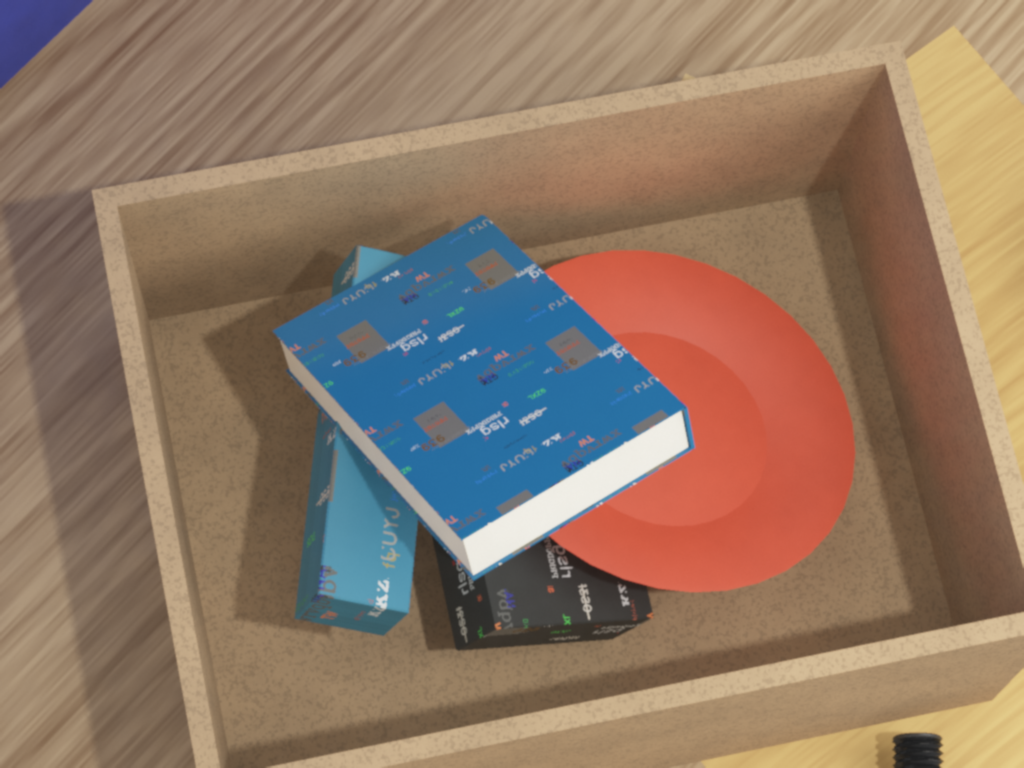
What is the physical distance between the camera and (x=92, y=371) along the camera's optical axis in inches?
59.26

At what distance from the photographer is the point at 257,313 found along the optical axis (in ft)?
4.968

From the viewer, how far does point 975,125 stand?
5.130ft

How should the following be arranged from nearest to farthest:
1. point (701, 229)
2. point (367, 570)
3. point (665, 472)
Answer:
point (367, 570)
point (665, 472)
point (701, 229)

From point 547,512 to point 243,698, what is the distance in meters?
0.250

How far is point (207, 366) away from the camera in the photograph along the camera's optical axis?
4.936ft

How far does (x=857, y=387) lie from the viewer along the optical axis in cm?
151.2

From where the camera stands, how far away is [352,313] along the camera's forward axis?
1375 millimetres

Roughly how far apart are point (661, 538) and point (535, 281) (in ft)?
0.487

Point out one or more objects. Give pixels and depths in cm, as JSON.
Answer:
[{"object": "book", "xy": [484, 394], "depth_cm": 131.9}]

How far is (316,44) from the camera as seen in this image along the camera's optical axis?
1.567 meters

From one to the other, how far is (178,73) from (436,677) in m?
0.367

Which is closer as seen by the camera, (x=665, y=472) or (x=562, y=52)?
(x=665, y=472)

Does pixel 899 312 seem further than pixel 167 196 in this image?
Yes

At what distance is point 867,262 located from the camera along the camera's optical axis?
59.38 inches

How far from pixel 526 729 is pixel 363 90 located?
1.413 ft

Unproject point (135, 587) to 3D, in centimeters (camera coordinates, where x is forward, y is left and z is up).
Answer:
(147.0, 19.5, -10.5)

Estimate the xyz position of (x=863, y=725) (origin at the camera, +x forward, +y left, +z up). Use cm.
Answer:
(145.3, -18.0, -17.5)
